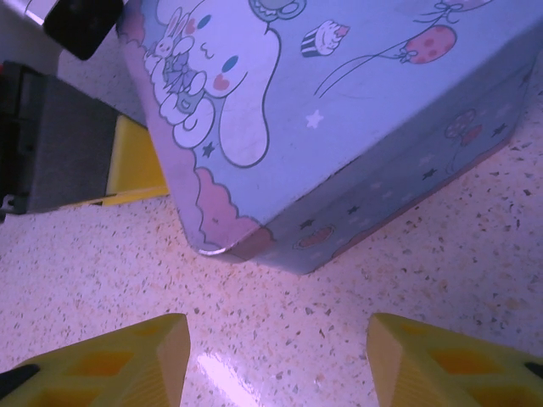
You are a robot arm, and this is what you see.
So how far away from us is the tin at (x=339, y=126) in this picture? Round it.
Approx. 10 cm

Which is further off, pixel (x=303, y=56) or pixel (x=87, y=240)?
Pixel (x=87, y=240)

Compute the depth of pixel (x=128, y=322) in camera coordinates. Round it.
Approx. 22 cm

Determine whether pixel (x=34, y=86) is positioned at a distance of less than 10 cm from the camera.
No

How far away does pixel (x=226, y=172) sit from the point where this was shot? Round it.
Approx. 11 cm

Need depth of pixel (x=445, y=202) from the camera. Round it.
Approx. 15 cm

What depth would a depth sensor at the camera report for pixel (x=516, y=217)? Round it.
Approx. 13 cm

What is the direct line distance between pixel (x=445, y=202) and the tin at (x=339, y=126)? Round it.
Approx. 8 cm

